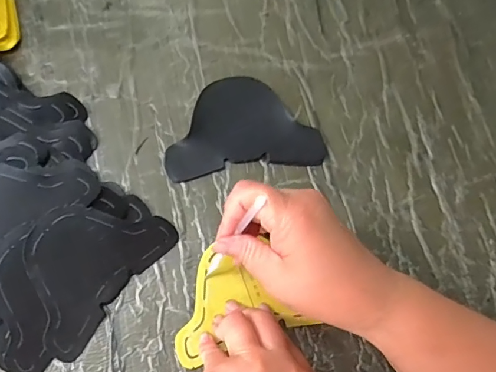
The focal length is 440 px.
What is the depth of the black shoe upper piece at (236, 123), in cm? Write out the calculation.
Opposite edges: (164, 158), (323, 138)
Real size ~ 13.9 cm
Apparent size = sqrt((323 - 164)**2 + (158 - 138)**2) = 160 px
Distance = focal length * real size / apparent size = 440 * 13.9 / 160 = 38.2 cm
